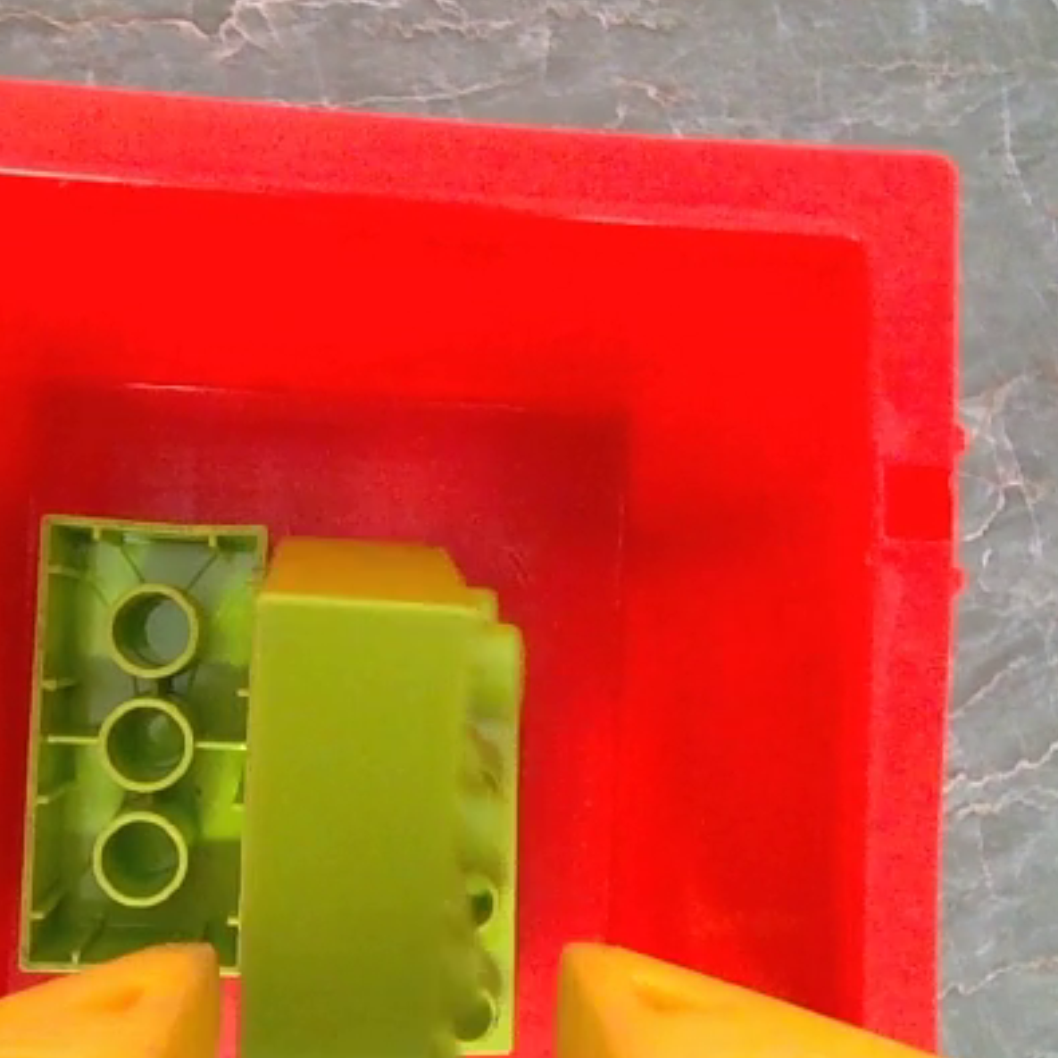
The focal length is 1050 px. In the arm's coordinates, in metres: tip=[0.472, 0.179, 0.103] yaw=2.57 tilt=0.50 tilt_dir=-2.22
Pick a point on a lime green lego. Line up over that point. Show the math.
Lime green lego: at (354, 879)
Spot straight below the gripper: (395, 995)
Gap right in the image ≈ -0.003 m
Gap up in the image ≈ 0.012 m
Image right, in the arm's axes = (cos(yaw), sin(yaw)) = (cos(2.57), sin(2.57)) = (-0.841, 0.541)
Image up, in the arm's axes = (-sin(yaw), cos(yaw)) = (-0.541, -0.841)
Move = gap right × image right + gap up × image up = -0.003 × (-0.841, 0.541) + 0.012 × (-0.541, -0.841) = (-0.004, -0.012) m
Target = tip + move = (0.472, 0.179) + (-0.004, -0.012) = (0.468, 0.167) m
Length of the move = √((-0.004)² + (-0.012)²) = 0.013 m
Already lined up (within 0.02 m)? 0.013 < 0.02, so yes
